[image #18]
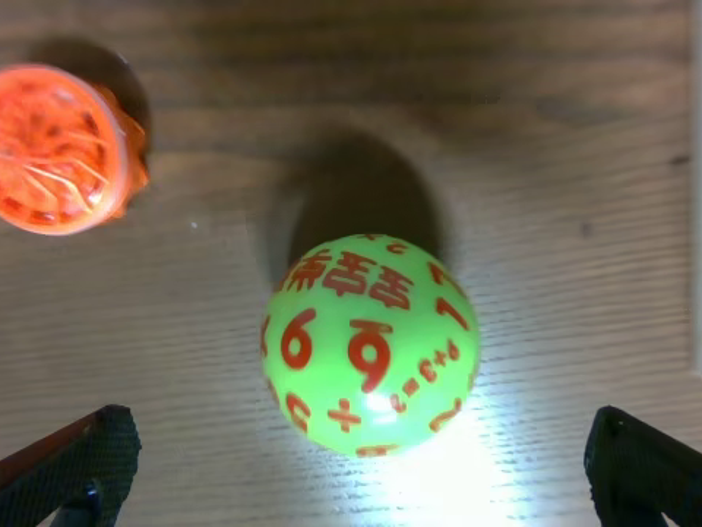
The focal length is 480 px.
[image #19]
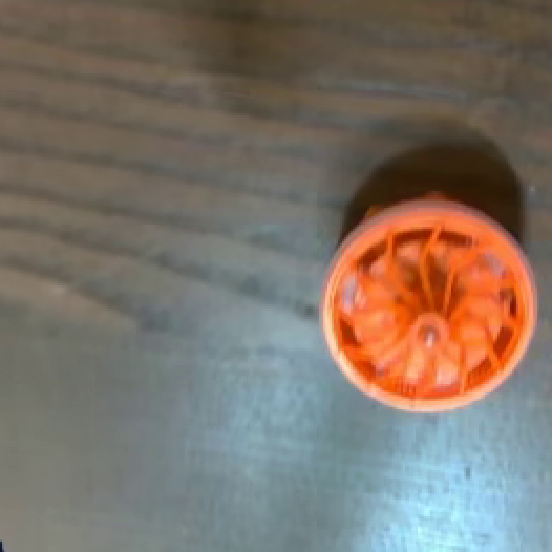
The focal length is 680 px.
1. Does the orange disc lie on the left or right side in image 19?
right
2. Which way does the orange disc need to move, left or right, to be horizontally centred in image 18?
right
